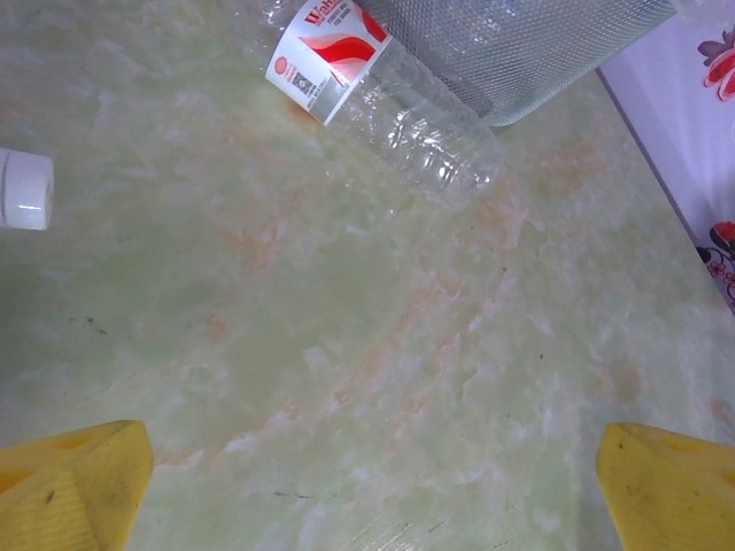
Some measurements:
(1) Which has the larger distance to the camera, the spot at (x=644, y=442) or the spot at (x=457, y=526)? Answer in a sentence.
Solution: Depth comparison of the spot at (x=644, y=442) and the spot at (x=457, y=526): the farther is the spot at (x=457, y=526).
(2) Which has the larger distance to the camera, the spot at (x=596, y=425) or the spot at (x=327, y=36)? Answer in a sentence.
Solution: Depth comparison of the spot at (x=596, y=425) and the spot at (x=327, y=36): the farther is the spot at (x=596, y=425).
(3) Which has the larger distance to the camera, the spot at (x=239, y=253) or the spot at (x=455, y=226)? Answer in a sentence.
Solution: Depth comparison of the spot at (x=239, y=253) and the spot at (x=455, y=226): the farther is the spot at (x=455, y=226).
